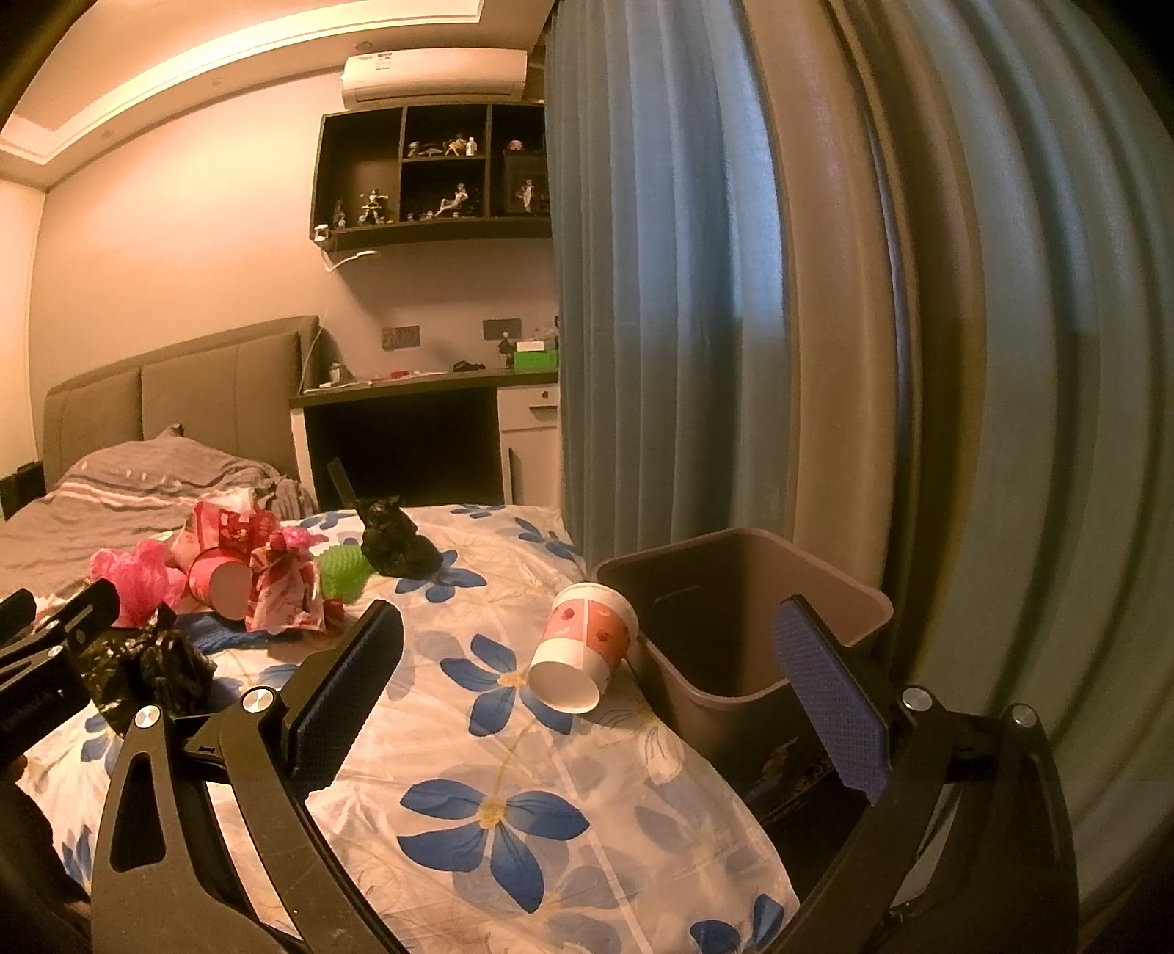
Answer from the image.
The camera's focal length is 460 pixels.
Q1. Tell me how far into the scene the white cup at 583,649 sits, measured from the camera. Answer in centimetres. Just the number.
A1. 28.4

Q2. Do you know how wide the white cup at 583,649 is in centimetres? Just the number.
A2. 5.8

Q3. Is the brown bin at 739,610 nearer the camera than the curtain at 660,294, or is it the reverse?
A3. brown bin

